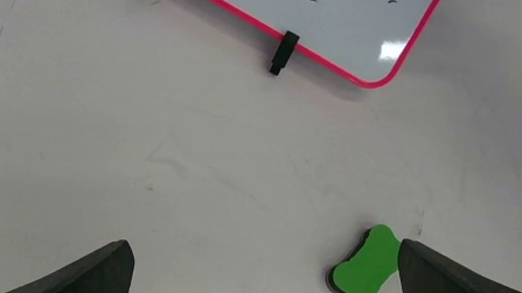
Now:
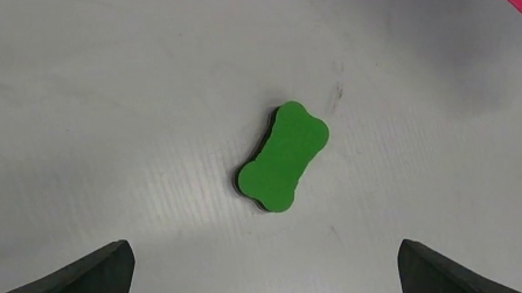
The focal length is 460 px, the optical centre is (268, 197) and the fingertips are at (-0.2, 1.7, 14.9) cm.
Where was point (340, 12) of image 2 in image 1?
[425, 172]
